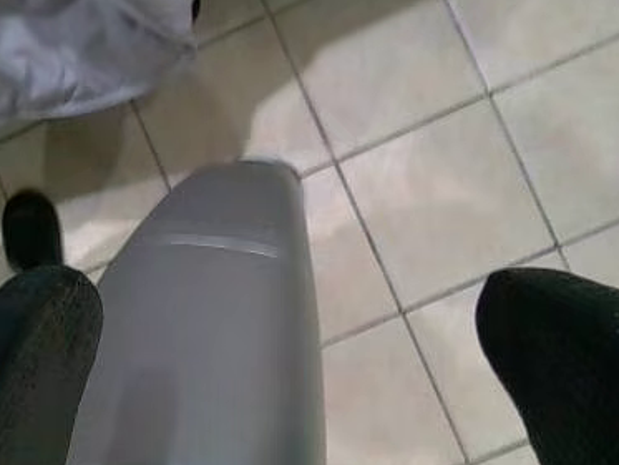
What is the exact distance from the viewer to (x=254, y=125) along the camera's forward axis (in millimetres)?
713

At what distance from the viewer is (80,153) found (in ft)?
2.302

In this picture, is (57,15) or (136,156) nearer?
(57,15)

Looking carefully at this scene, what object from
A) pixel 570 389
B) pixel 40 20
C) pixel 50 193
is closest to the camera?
pixel 570 389

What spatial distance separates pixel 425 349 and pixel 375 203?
0.166 metres

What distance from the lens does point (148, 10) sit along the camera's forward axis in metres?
0.404

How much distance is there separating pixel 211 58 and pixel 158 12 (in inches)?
12.19

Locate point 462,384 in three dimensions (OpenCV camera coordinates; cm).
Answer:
(16.1, 16.3, 73.3)

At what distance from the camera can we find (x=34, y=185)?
2.303ft

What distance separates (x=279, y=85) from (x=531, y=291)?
64.6 centimetres

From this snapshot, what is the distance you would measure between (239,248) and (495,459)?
60.1 cm

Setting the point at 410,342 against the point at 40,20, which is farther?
the point at 410,342

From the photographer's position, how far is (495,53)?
73.4 cm

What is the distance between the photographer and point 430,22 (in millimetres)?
726

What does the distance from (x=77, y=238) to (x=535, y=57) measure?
527mm

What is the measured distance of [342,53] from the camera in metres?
0.719

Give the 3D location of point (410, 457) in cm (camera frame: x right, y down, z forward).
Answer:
(10.8, 24.6, 74.0)

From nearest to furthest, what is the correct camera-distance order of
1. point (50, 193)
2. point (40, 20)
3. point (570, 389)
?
point (570, 389)
point (40, 20)
point (50, 193)

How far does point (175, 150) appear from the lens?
707 millimetres

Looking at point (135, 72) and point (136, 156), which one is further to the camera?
point (136, 156)

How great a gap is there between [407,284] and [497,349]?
63.0 centimetres

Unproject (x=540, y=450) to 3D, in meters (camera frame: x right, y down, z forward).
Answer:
(0.031, 0.029, 0.093)

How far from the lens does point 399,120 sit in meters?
0.725
